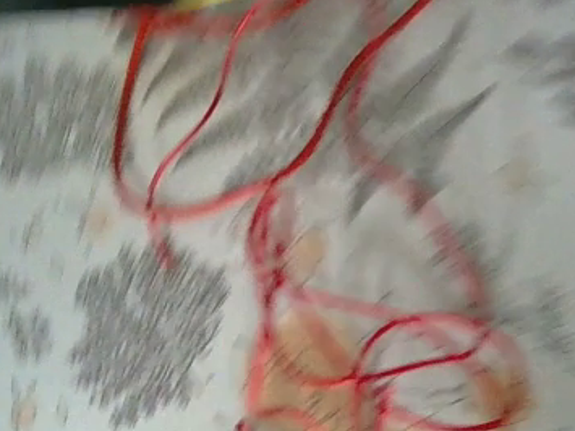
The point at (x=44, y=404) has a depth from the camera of 21.8 cm.
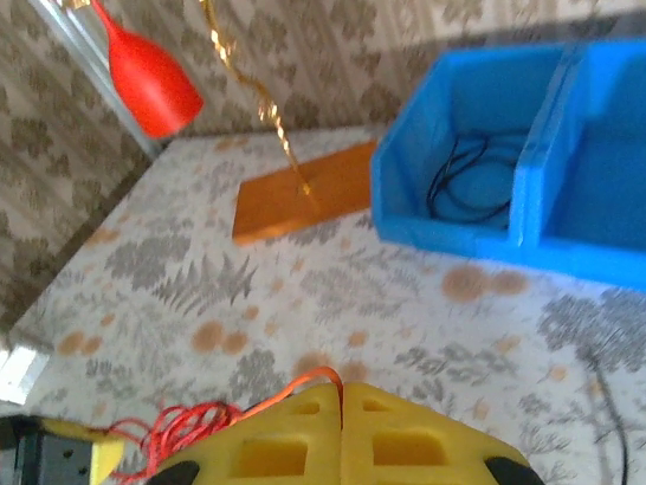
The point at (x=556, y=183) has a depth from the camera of 42.0 cm.
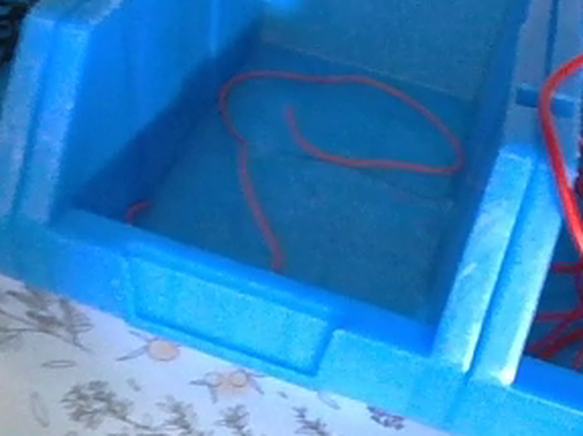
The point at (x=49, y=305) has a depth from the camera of 30.6 cm.
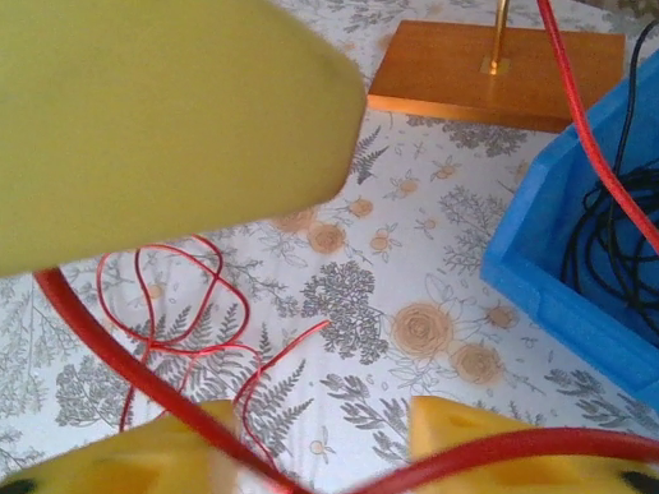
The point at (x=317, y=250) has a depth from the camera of 39.6 cm.
